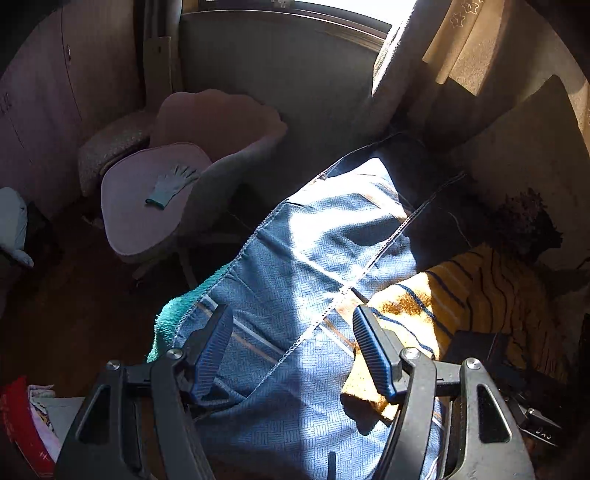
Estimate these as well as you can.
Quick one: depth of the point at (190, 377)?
Approx. 74 millimeters
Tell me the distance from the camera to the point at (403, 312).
Approx. 193 millimeters
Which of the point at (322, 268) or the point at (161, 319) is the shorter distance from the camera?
The point at (161, 319)
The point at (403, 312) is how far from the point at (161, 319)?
Approx. 219 millimeters
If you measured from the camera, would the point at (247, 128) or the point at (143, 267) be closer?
The point at (247, 128)
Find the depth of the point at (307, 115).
Approx. 590 millimeters
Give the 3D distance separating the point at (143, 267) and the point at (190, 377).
Approx. 951 millimeters
